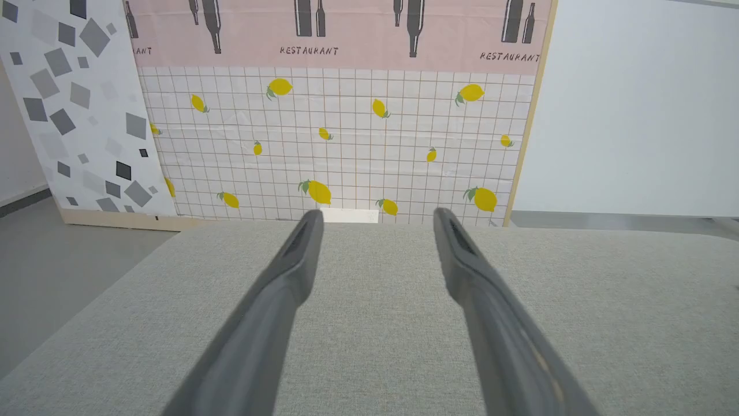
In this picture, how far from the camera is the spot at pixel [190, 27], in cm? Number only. 81.2
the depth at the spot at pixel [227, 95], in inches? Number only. 35.2
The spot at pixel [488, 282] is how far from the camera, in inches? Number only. 2.9
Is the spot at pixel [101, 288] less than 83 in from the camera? Yep
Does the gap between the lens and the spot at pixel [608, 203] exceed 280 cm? Nope
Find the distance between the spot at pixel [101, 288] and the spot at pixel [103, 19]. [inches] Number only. 32.9
